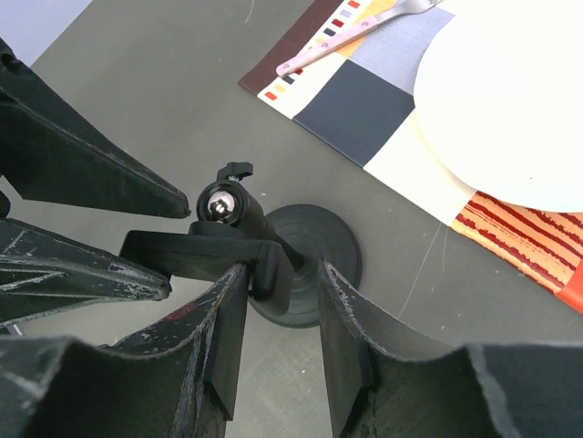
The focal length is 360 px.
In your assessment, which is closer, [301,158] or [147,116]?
[301,158]

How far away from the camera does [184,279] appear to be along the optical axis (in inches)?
13.94

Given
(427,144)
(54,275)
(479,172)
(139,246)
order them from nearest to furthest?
(54,275) < (139,246) < (479,172) < (427,144)

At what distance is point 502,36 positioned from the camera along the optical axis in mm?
313

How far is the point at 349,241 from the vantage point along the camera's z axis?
316 millimetres

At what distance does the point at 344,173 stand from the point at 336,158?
19 millimetres

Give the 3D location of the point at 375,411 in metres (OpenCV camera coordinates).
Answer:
(0.014, 0.032, 0.061)

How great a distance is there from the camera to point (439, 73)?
31.0cm

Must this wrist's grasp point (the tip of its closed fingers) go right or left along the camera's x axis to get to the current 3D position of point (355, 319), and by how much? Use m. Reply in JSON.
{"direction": "right", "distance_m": 0.020}

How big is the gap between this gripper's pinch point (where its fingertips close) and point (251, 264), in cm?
1.5

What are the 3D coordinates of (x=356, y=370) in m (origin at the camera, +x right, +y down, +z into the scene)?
(0.012, 0.027, 0.064)

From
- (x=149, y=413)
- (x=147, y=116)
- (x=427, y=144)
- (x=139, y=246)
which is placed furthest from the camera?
(x=147, y=116)

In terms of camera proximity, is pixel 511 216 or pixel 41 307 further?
pixel 511 216

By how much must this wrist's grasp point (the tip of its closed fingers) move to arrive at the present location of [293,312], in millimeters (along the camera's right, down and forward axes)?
(6, 59, 163)

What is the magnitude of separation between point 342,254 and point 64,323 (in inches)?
11.92

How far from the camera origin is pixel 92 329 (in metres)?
0.364

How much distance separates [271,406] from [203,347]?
0.265m

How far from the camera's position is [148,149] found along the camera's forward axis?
0.407 meters

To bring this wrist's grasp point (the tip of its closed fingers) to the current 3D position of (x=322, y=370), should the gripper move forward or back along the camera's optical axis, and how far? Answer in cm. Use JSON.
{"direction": "forward", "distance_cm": 15.3}

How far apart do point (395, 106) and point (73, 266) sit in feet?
1.038

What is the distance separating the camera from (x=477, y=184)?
0.273 metres

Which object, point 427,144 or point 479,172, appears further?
point 427,144

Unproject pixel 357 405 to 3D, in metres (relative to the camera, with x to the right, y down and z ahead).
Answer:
(0.012, 0.034, 0.065)

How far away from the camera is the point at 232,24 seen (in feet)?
1.400

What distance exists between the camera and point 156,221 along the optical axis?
0.379 m

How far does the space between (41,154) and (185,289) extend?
23.2 centimetres

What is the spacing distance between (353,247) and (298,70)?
0.204 m
